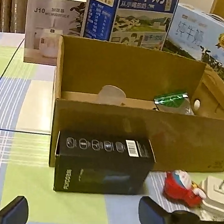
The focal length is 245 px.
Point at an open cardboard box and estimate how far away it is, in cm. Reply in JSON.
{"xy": [143, 137], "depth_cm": 33.6}
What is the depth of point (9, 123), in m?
0.424
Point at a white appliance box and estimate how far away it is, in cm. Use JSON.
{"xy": [55, 23], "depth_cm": 51.6}
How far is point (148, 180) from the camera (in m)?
0.385
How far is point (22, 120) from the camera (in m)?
0.436
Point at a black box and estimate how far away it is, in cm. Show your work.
Location: (102, 165)
Endpoints: (55, 160), (152, 167)
Span in the image = sqrt((152 - 55)^2 + (167 - 160)^2) = 97 px
Real span: about 12.8 cm
Distance from the camera = focal length * real span / span in the image = 245 * 12.8 / 97 = 32.3 cm
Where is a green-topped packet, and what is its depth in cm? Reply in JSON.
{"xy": [171, 98], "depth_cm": 52.9}
